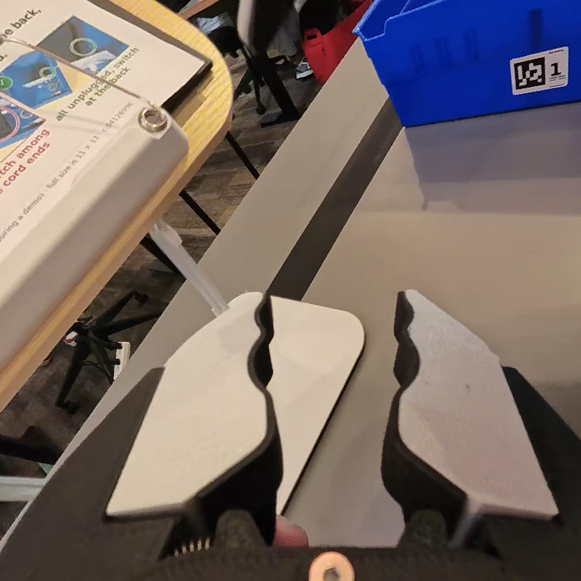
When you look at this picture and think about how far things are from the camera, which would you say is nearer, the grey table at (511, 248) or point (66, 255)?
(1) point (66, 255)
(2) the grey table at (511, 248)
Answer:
(1)
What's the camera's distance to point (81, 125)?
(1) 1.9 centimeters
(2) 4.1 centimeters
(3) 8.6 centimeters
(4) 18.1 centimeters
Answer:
(4)
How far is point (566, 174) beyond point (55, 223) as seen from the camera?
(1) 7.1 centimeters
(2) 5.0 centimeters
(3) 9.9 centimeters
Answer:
(3)
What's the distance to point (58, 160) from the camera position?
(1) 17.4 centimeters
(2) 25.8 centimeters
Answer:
(1)
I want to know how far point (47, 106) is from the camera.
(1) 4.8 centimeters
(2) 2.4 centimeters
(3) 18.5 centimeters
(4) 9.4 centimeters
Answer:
(3)
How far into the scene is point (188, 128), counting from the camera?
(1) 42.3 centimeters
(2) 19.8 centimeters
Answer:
(2)
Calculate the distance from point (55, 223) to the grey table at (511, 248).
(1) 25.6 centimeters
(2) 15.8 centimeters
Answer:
(1)
